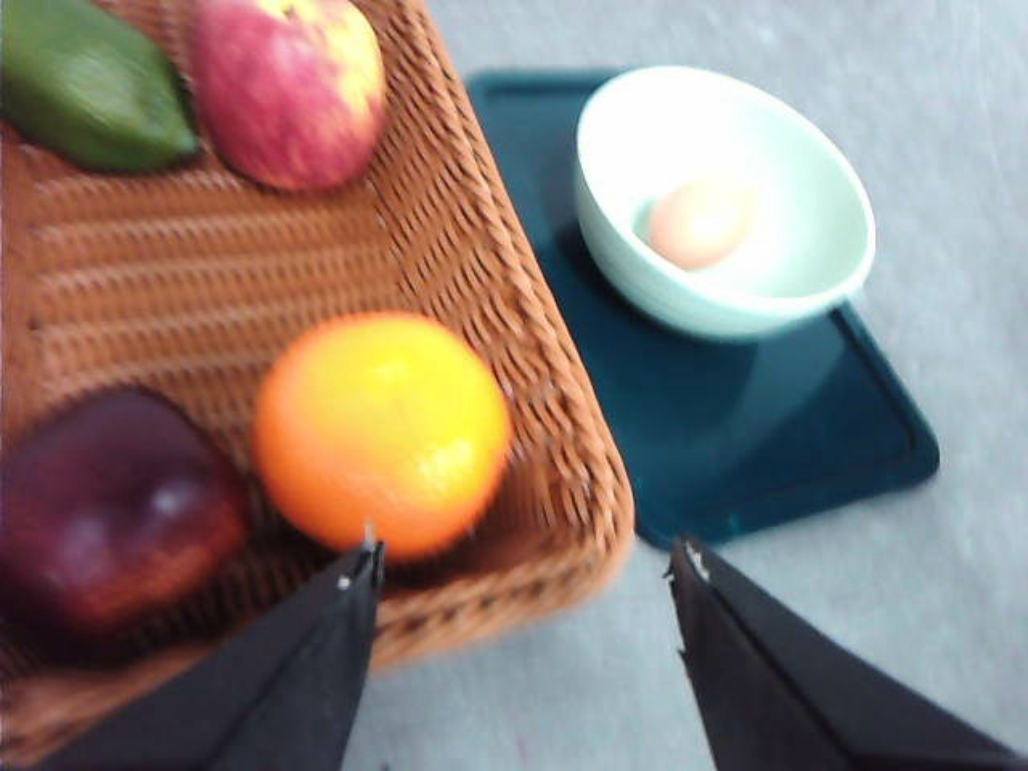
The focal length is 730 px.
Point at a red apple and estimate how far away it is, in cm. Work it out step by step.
Location: (289, 89)
Edge pixels: (193, 95), (384, 95)
Size in pixels = 384 - 193 = 191 px
True size ≈ 7.0 cm
Depth = focal length * true size / size in pixels = 730 * 7.0 / 191 = 26.8 cm
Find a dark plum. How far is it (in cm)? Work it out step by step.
Location: (105, 514)
Edge pixels: (30, 431), (174, 598)
Size in pixels = sqrt((174 - 30)^2 + (598 - 431)^2) = 221 px
True size ≈ 5.5 cm
Depth = focal length * true size / size in pixels = 730 * 5.5 / 221 = 18.2 cm
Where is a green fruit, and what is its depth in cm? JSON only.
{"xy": [89, 89], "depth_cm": 25.7}
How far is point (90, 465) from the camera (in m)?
0.180
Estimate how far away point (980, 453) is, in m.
0.361
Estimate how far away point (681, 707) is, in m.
0.256
